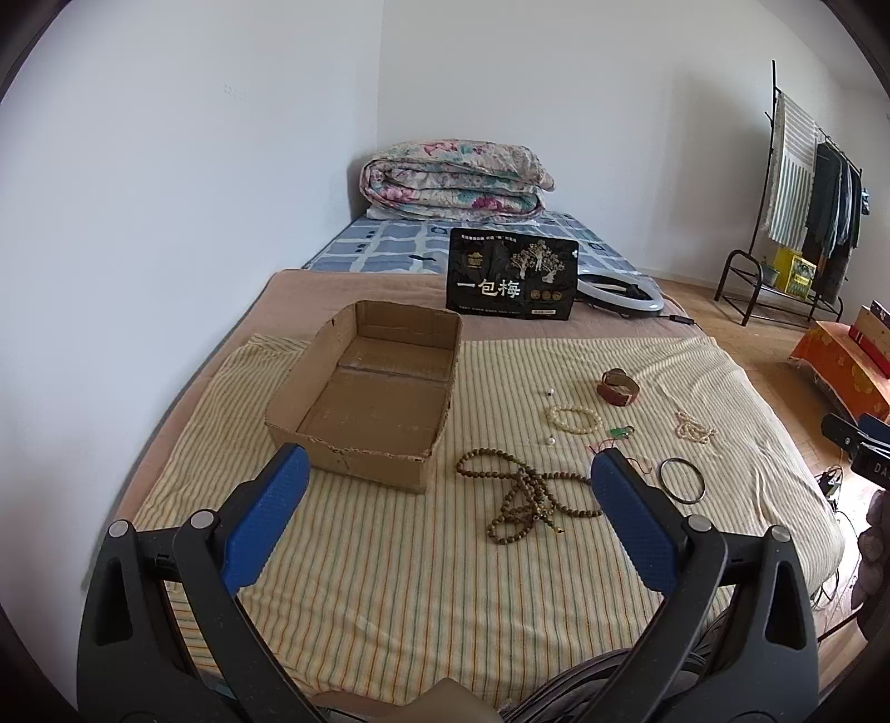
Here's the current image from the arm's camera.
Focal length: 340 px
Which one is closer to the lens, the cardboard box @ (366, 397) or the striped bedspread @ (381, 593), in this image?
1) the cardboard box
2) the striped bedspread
2
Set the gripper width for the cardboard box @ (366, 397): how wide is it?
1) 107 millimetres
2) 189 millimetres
2
